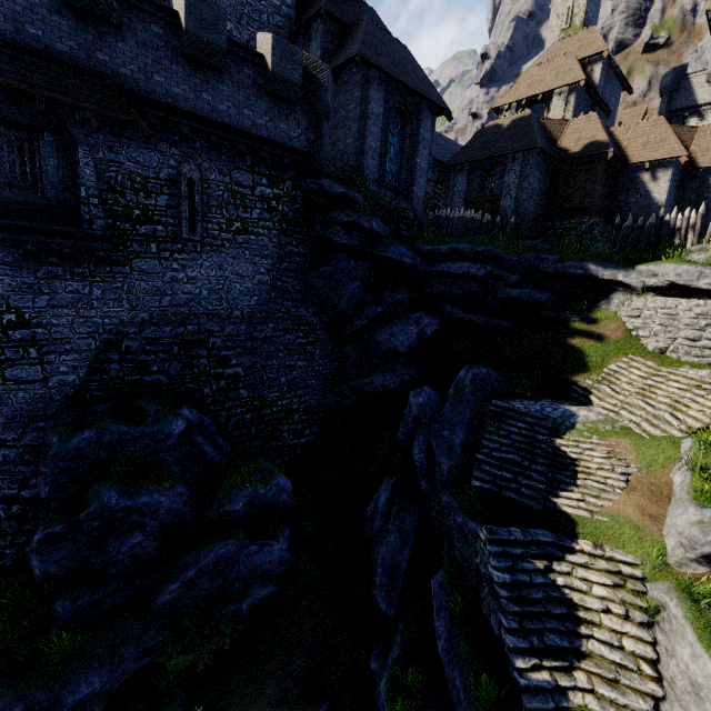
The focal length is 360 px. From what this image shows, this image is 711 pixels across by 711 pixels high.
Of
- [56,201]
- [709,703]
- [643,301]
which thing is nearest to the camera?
[709,703]

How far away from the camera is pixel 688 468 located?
33.1 ft

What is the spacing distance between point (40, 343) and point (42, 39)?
8.53 metres

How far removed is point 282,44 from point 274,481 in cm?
1634

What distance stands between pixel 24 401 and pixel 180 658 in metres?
9.08

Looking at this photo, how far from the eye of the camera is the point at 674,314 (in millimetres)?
15773

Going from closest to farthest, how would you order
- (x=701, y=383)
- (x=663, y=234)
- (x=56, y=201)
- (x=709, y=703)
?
1. (x=709, y=703)
2. (x=56, y=201)
3. (x=701, y=383)
4. (x=663, y=234)

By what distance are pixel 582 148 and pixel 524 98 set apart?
8.41 m

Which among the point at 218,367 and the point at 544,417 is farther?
the point at 218,367

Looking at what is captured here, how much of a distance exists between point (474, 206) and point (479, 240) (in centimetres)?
866

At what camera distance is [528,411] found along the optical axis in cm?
1395

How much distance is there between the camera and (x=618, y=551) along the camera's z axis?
9.68 m

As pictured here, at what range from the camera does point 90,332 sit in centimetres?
1208

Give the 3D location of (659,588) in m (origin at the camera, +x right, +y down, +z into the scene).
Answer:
(7.48, 5.73, 8.75)

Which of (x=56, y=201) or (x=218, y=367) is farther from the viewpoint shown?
(x=218, y=367)

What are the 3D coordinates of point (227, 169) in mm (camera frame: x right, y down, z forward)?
(-4977, -7218, 13789)

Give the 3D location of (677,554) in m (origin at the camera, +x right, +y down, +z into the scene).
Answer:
(8.18, 5.07, 9.05)

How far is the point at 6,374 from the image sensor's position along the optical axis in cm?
1093

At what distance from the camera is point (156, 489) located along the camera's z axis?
1085 centimetres

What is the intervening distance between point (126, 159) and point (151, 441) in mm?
9323

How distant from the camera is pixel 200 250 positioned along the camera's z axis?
13781mm

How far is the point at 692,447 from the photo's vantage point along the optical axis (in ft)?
34.8

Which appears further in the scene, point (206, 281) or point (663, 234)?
point (663, 234)
